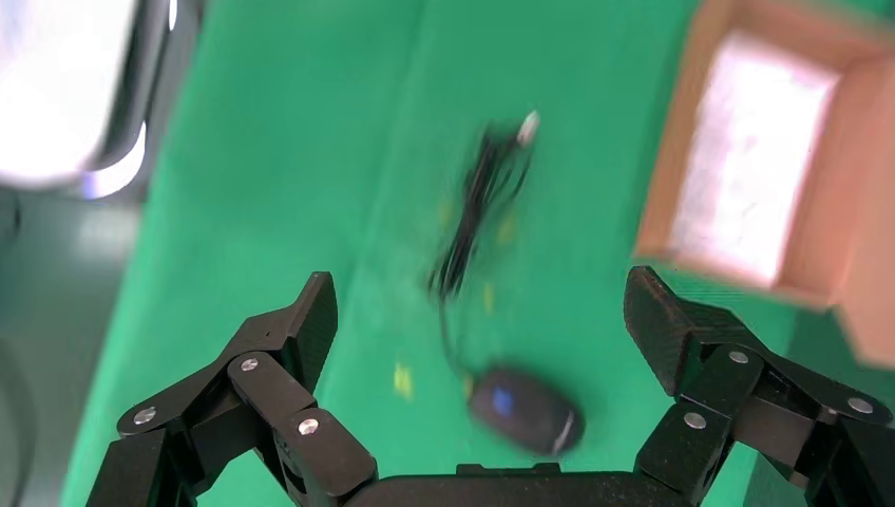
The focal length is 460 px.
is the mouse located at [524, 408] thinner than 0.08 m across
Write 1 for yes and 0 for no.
1

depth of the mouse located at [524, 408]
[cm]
38.4 cm

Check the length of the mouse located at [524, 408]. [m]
0.096 m

